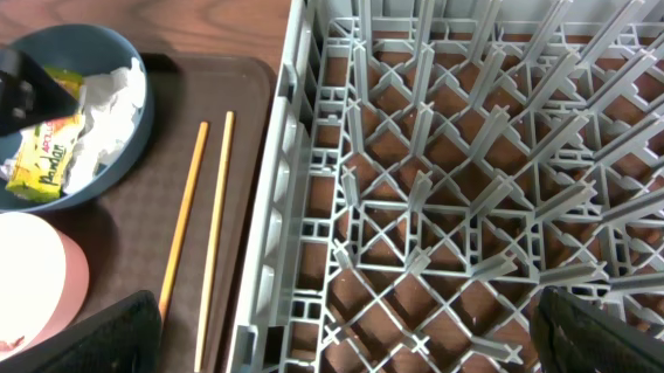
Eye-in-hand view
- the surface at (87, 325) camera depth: 7.4 cm
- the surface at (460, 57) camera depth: 38.2 cm
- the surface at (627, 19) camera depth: 31.0 cm
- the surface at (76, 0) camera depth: 46.7 cm
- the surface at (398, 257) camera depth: 32.3 cm
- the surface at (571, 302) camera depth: 8.2 cm
